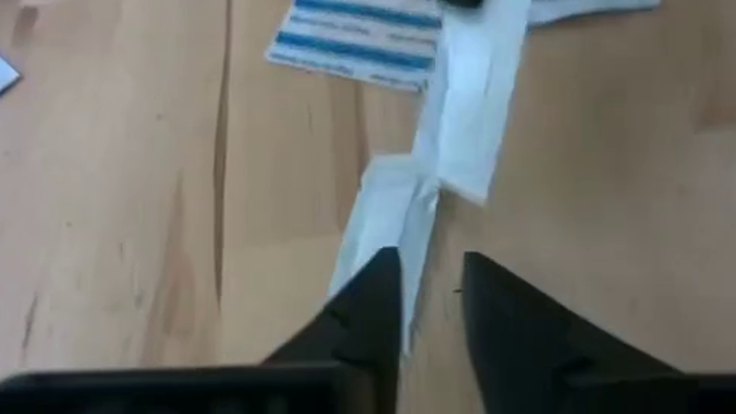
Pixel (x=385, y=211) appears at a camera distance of 12.9 cm.
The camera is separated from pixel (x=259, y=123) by 14.7 cm.
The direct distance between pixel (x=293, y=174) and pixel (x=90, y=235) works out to 6.2 cm.
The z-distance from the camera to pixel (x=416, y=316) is 11.8 cm.
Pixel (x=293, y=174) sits 13.9 cm from the camera.
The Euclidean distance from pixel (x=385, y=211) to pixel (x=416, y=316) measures 2.8 cm.
